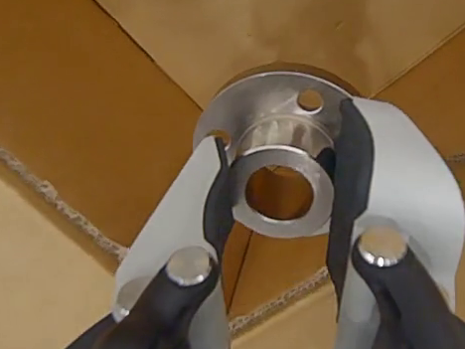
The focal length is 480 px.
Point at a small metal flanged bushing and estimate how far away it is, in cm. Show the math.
Position in the image: (274, 120)
Opposite edges: (252, 229), (280, 70)
Size in pixels = √((280 - 252)² + (229 - 70)²) = 161 px
Actual size ≈ 4.3 cm
Depth = focal length · actual size / size in pixels = 480 · 4.3 / 161 = 12.8 cm
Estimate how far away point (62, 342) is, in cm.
20.6
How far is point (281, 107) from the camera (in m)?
0.121
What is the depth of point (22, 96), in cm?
20.7
